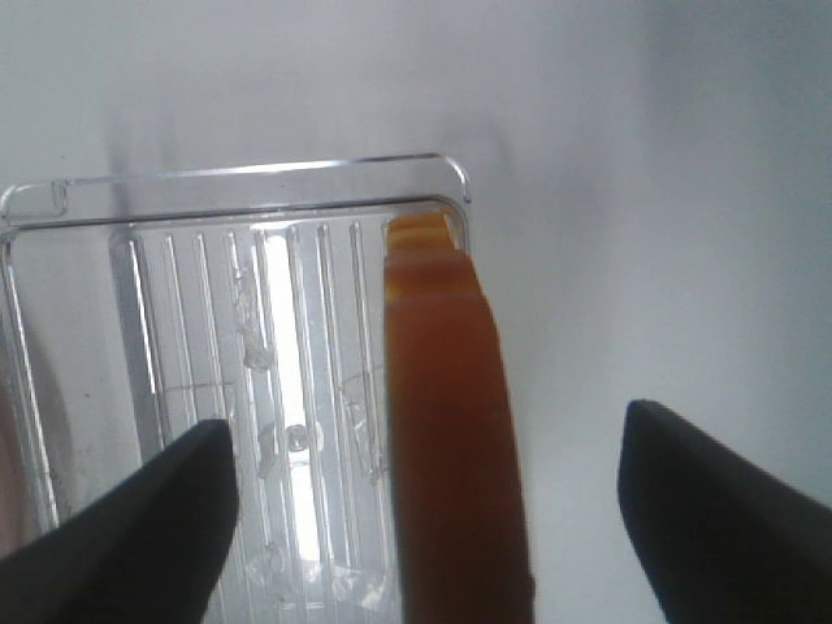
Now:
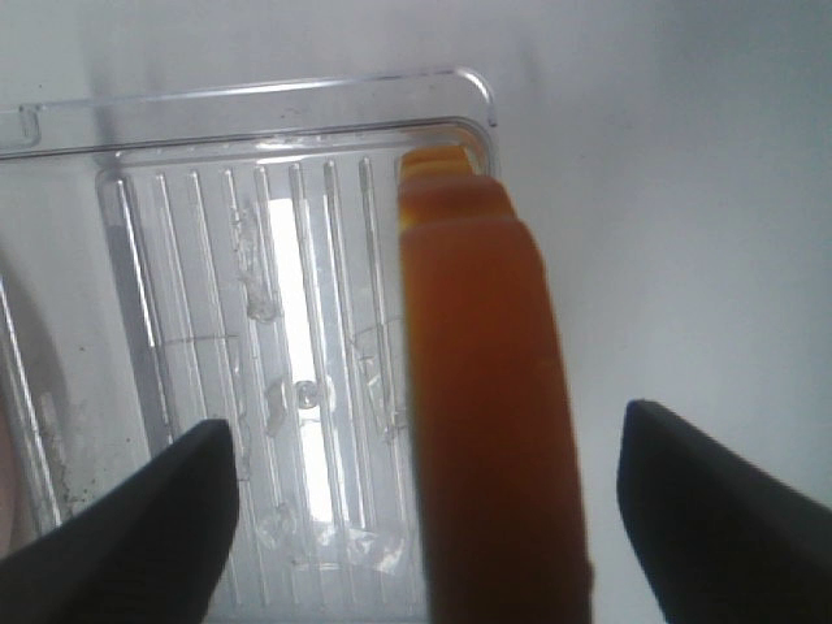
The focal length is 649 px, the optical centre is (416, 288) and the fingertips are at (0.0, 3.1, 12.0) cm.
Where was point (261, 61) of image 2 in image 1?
[265, 143]
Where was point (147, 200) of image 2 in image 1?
[155, 259]
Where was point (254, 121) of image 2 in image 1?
[256, 194]
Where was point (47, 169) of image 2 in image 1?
[67, 234]
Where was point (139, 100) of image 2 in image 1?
[155, 176]
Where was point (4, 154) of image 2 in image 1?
[37, 223]
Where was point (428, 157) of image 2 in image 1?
[411, 223]
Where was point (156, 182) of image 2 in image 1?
[165, 243]
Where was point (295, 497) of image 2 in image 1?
[284, 536]
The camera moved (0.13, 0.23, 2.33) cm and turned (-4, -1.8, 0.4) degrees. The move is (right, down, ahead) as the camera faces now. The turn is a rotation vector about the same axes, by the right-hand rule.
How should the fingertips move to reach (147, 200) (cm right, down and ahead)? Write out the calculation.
Same point in image 1: (155, 259)
Lens distortion: small
Without the rotation = (155, 259) rotated by (4, 1.8, -0.4) degrees = (177, 216)
Shift in x = 177 - 147 = 30 px
Pixels from centre = 177 - 416 = -239 px
Depth = (focal length * move right - pixels from centre * move ahead) / shift = (649 * 0.13 - (-239) * 2.33) / 30 = (84.37 - (-556.87)) / 30 = 641.24 / 30 = 21.4 cm
Right of the camera = (x - centre x) * depth / focal length = (147 - 416) * 21.4 / 649 = -8.9 cm
Down from the camera = (y - centre y) * depth / focal length = (200 - 288) * 21.4 / 649 = -2.9 cm
From the fingertips = (right, down, depth) - fingertips = (-8.9, -2.9, 21.4) - (0.0, 3.1, 12.0) = (-8.9, -6.0, 9.4) cm
Between the fingers? no
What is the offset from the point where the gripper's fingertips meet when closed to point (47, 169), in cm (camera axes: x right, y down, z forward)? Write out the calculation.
Same point in image 1: (67, 234)
Lens distortion: small
Without the rotation = (67, 234) rotated by (4, 1.8, -0.4) degrees = (90, 192)
Shift in x = 90 - 47 = 43 px
Pixels from centre = 90 - 416 = -326 px
Depth = (focal length * move right - pixels from centre * move ahead) / shift = (649 * 0.13 - (-326) * 2.33) / 43 = (84.37 - (-759.58)) / 43 = 843.95 / 43 = 19.6 cm
Right of the camera: about -11.0 cm
Down from the camera: about -3.5 cm
From the fingertips = (right, down, depth) - fingertips = (-11.0, -3.5, 19.6) - (0.0, 3.1, 12.0) = (-11.0, -6.6, 7.6) cm
Between the fingers? no
